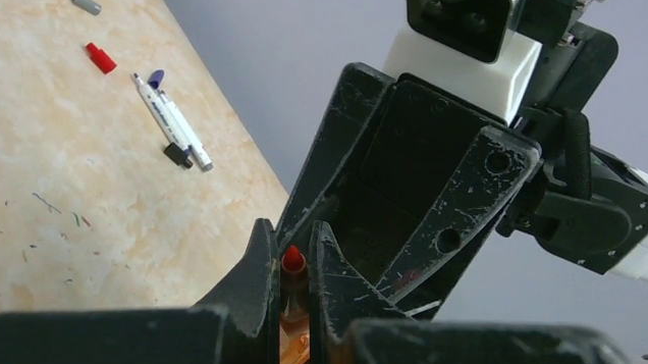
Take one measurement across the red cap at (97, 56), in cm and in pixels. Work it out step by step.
Real size ≈ 3.5 cm
Endpoints: (86, 45), (112, 70)
Size in the image = sqrt((112 - 86)^2 + (70 - 45)^2) = 36 px
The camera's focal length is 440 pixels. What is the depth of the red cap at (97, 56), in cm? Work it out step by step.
Distance from the camera = focal length * real size / size in the image = 440 * 3.5 / 36 = 42.8 cm
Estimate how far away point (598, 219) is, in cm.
23.3
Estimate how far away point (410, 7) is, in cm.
17.5
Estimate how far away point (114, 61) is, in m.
0.489
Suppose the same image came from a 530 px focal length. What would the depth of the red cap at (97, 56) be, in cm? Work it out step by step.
Distance from the camera = focal length * real size / size in the image = 530 * 3.5 / 36 = 51.5 cm
